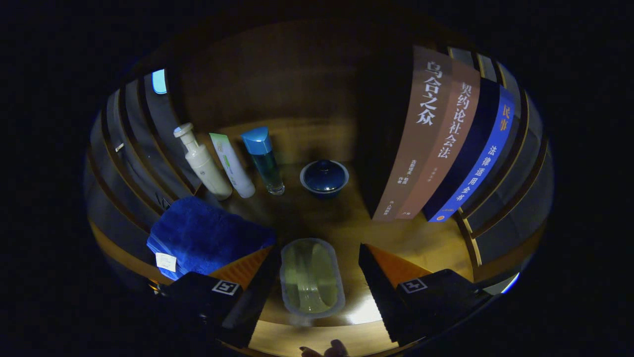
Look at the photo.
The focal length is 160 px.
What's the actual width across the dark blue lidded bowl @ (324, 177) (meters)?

Close to 0.075 m.

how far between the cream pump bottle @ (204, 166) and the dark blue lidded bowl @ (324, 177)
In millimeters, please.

Somewhere around 200 mm.

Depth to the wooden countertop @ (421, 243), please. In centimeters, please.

Approximately 19.8 cm.

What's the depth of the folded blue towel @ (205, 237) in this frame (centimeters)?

Roughly 15.8 cm.

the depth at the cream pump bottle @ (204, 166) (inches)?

About 8.6 in from the camera.

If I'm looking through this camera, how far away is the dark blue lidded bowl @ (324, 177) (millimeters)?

I'd estimate 237 mm.

